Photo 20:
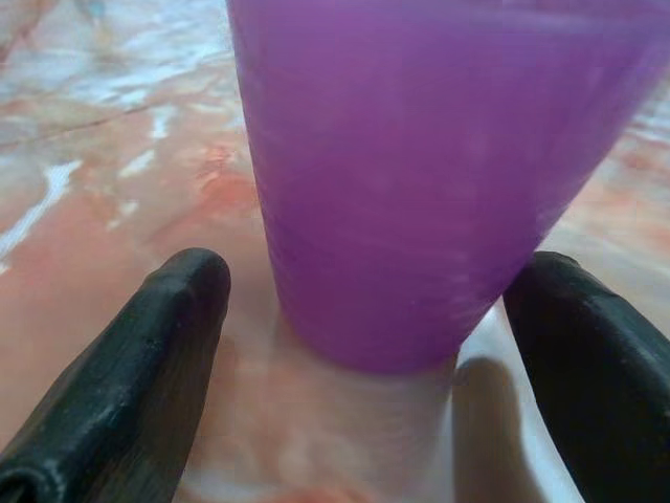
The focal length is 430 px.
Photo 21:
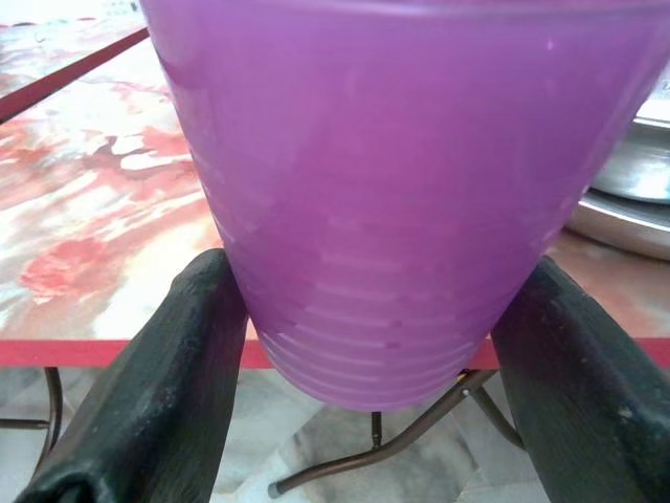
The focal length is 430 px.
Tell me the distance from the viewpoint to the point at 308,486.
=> 78.9 centimetres
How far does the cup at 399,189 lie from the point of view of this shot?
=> 5.3 centimetres
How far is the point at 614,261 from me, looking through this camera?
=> 20.0 centimetres
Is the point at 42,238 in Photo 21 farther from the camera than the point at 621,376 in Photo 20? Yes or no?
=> Yes
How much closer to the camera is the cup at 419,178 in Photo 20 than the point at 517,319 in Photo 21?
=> 2.4 centimetres
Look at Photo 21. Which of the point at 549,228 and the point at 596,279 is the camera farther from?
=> The point at 596,279
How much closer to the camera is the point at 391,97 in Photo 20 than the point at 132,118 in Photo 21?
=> 35.0 centimetres
